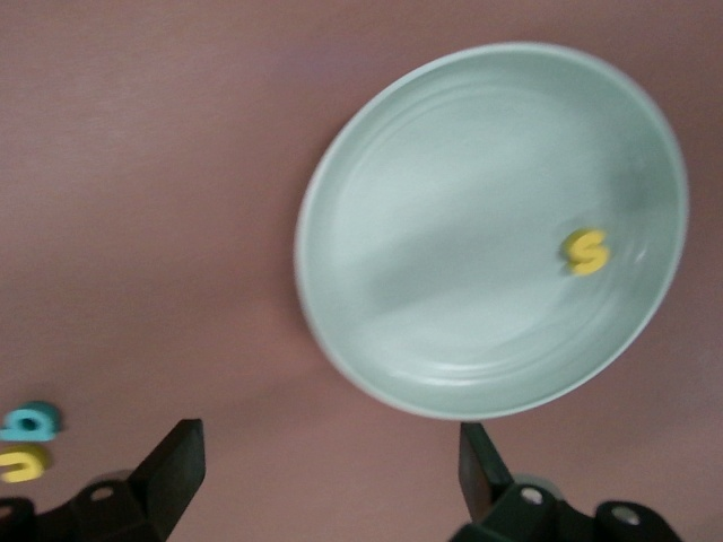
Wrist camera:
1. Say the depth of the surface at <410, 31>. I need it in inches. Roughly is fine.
Approximately 8in.
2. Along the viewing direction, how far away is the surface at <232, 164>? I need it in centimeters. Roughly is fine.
About 22cm.
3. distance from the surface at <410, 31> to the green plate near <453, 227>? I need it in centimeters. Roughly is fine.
10cm
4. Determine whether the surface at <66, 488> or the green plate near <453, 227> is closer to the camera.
The green plate near <453, 227> is nearer.
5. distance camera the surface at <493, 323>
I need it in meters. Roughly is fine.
0.26m from the camera.
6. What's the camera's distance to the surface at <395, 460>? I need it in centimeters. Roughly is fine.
It's 30cm away.
